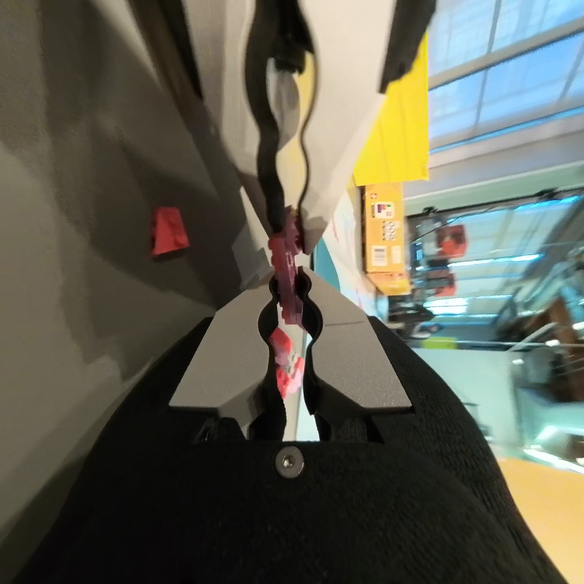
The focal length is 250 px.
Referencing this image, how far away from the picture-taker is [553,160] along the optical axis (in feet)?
8.346

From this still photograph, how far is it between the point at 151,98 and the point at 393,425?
0.135 metres

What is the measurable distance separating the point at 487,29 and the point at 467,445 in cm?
337.3

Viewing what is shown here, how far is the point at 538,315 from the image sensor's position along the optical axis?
15.943 feet

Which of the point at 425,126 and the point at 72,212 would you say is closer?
the point at 72,212

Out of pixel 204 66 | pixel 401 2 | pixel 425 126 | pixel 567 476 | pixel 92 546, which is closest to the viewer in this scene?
pixel 92 546

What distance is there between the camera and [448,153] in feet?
9.715

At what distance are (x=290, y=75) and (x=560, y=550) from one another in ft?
1.852

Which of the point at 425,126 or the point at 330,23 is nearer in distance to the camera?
the point at 330,23

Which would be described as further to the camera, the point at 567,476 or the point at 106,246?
the point at 567,476

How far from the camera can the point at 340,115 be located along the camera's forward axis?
78mm

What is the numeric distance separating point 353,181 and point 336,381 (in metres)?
0.388

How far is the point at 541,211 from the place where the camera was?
3618 millimetres

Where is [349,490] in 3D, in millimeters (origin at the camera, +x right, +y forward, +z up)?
(11, 46, -37)

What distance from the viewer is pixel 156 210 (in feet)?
0.300

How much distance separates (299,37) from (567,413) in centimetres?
619.5

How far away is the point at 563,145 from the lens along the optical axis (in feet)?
8.370

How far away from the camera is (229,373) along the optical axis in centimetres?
7.3

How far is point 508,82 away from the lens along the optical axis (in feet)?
7.683

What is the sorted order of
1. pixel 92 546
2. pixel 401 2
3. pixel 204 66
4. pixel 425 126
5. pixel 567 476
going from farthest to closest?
pixel 567 476 > pixel 425 126 > pixel 204 66 > pixel 401 2 > pixel 92 546

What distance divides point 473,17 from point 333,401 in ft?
10.852

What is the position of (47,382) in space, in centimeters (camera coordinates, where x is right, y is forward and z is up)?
(-6.3, 6.3, -2.4)

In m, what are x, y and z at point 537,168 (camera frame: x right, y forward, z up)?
(2.574, 2.586, 1.286)
